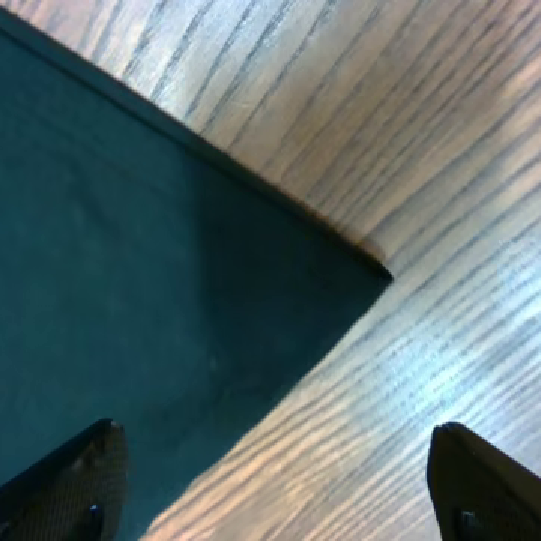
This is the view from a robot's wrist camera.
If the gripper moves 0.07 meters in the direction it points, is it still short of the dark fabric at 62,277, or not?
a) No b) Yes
b)
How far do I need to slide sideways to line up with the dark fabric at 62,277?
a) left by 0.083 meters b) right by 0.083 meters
a)
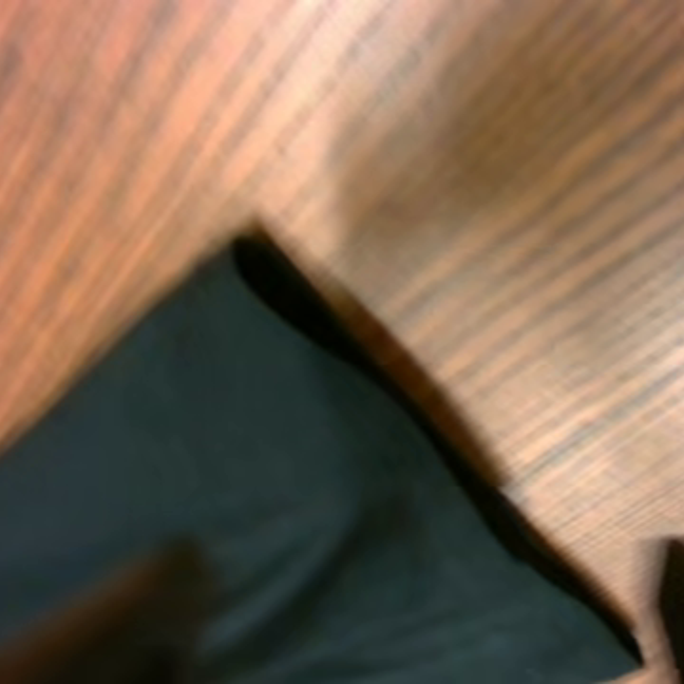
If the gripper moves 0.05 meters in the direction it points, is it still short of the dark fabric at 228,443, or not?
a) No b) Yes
b)
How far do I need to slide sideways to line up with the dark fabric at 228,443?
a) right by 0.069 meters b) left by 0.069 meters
b)
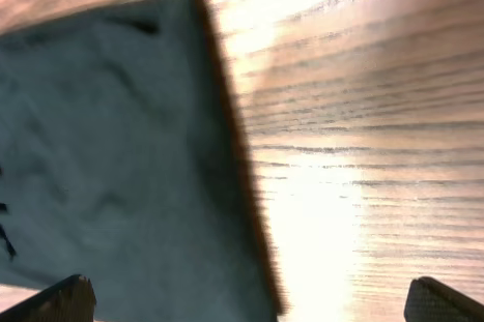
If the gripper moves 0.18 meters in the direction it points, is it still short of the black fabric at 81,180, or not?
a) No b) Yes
a)
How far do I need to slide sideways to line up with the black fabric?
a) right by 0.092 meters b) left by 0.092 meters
b)
